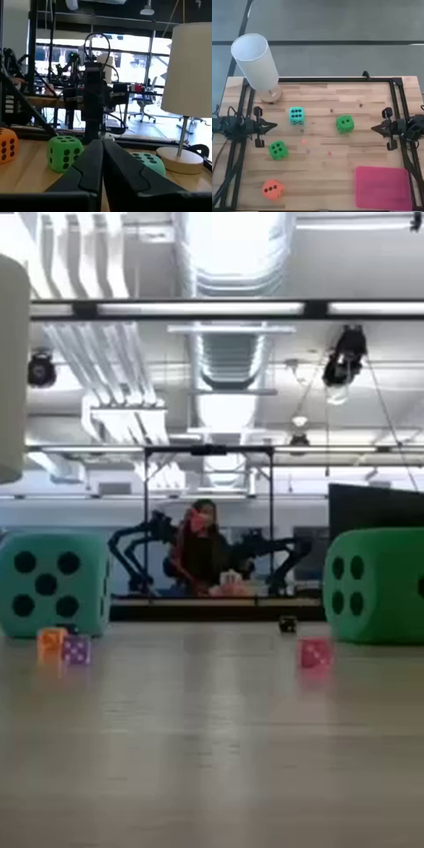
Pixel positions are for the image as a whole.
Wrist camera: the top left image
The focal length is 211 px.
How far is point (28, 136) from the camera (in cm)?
78.2
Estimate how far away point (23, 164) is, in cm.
57.7
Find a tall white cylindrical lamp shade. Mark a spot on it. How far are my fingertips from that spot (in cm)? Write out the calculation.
Where the fingertips would meet: pixel (106, 151), depth ≈ 10.9 cm
Tall white cylindrical lamp shade: pixel (200, 68), depth ≈ 53.9 cm
Forward = object depth − fingertip depth = 53.9 − 10.9 = 43.0 cm
Right of the fingertips ≈ 28.5 cm
Down from the fingertips ≈ -14.1 cm
Total distance = √(forward² + right² + down²) = √(43.0² + 28.5² + (-14.1)²) = 53.5 cm
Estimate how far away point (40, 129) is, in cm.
84.7
